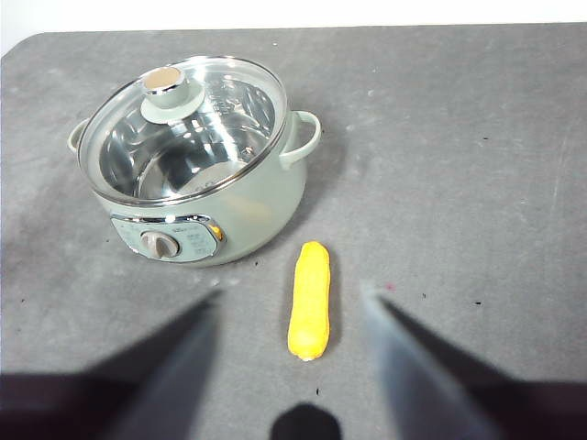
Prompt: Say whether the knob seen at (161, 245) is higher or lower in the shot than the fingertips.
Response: The knob seen at (161, 245) is higher in the shot.

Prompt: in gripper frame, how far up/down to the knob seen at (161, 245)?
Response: It's 10.5 centimetres down.

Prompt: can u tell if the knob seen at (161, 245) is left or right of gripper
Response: Left.

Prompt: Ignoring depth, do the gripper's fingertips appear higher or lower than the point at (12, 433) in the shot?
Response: In the shot, the gripper's fingertips appear higher than the point at (12, 433).

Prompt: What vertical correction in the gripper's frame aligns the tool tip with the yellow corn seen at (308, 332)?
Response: You'd move 17.2 centimetres down.

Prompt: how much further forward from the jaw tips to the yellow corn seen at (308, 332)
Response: About 22.4 centimetres, forward only.

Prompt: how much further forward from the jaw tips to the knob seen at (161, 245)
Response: 27.8 centimetres.

